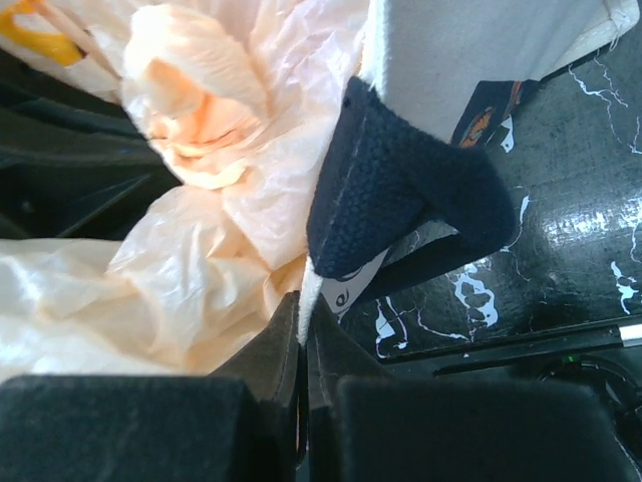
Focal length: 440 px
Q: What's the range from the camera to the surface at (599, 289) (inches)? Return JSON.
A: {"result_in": 11.6}
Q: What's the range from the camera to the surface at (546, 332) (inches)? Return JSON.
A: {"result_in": 12.2}
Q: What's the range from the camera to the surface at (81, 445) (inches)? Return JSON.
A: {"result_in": 1.2}
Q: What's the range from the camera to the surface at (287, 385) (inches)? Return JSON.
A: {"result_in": 2.9}
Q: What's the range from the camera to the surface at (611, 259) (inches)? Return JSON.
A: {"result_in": 11.3}
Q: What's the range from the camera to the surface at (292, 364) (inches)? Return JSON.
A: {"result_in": 3.4}
